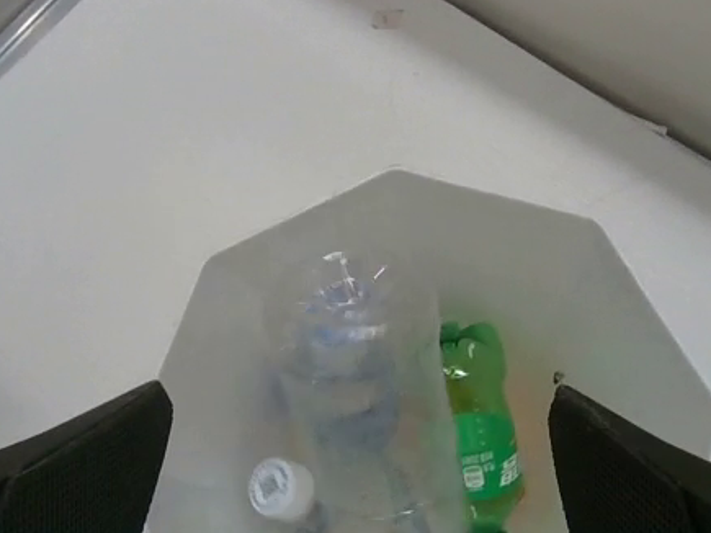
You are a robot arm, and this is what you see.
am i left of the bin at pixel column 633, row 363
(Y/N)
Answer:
Y
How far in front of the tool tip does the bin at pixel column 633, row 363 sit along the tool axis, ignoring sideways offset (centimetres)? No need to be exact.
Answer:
7cm
